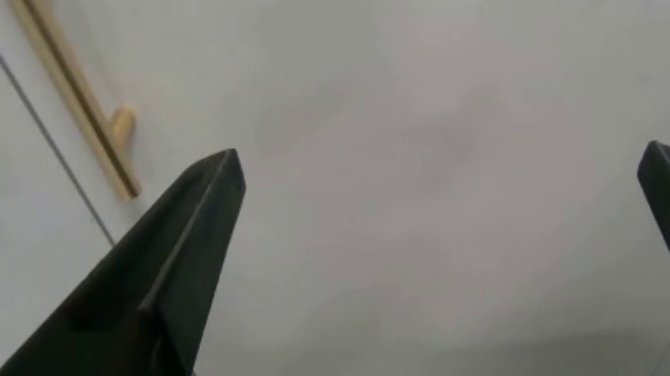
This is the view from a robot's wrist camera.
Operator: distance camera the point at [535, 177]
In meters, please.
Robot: About 0.302 meters
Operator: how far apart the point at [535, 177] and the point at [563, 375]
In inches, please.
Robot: About 11.7 inches
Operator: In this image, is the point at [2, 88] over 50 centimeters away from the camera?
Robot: No
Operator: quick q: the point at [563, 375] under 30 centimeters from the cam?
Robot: No
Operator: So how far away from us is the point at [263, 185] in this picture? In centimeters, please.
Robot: About 30.2 centimeters
